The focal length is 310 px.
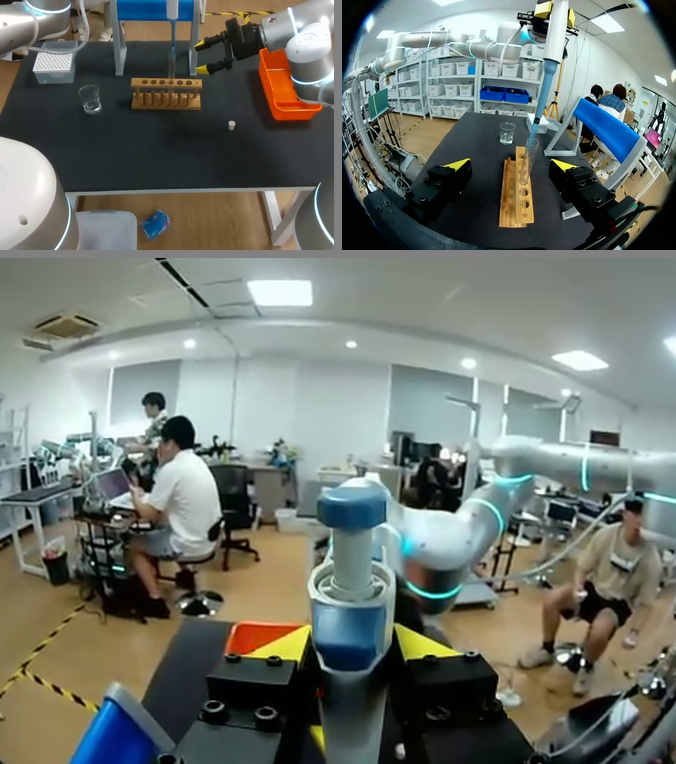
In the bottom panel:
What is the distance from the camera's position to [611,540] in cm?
122.4

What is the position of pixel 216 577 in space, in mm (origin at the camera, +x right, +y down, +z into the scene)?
(-1049, 574, 2535)

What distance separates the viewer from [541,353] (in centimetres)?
313.0

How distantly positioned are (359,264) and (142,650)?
123.35 inches

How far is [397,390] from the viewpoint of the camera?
5.17 metres

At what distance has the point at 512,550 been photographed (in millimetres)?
2417

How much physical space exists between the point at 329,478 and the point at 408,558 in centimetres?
313.1

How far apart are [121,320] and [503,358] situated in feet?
16.31

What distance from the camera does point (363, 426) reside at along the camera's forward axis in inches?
205.30

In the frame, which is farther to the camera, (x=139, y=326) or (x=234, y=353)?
(x=234, y=353)

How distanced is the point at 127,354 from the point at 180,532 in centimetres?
407.2

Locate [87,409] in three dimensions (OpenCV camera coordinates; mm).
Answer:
(-4674, -1884, 4241)

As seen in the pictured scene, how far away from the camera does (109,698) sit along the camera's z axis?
0.19 m

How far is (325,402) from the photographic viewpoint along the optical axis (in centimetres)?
501.8

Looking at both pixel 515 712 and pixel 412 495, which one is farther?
pixel 412 495

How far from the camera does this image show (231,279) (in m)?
2.11

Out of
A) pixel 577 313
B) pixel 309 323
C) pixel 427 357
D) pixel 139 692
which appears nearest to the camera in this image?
pixel 139 692

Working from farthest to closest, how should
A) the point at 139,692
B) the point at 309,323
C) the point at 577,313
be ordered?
1. the point at 309,323
2. the point at 577,313
3. the point at 139,692

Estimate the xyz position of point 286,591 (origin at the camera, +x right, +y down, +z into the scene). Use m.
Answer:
(-0.415, 0.649, 2.431)

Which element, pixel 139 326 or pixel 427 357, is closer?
pixel 139 326

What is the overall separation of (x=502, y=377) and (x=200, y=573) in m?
5.45

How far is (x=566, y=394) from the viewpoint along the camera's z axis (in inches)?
179.65

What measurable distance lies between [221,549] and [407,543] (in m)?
2.98
